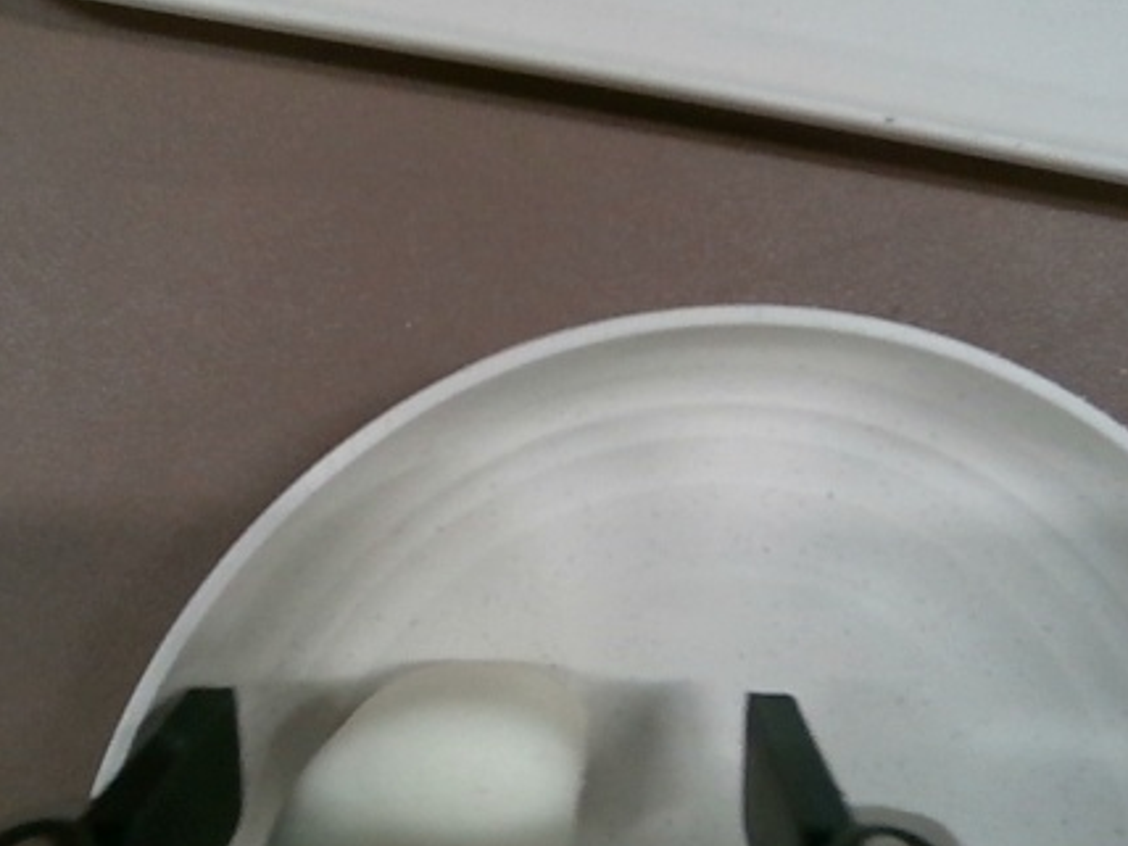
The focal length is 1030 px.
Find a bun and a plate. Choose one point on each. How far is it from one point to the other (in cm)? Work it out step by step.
Bun: pixel (428, 791), depth ≈ 13.8 cm
Plate: pixel (889, 528), depth ≈ 16.3 cm
Gap across the image ≈ 7.8 cm
Depth gap = 16.3 − 13.8 = 2.5 cm
Total distance = √(gap across the image² + depth gap²) = √(7.8² + 2.5²) = 8.2 cm
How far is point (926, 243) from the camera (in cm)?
17.9
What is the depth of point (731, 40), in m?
0.177
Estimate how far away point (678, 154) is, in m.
0.177
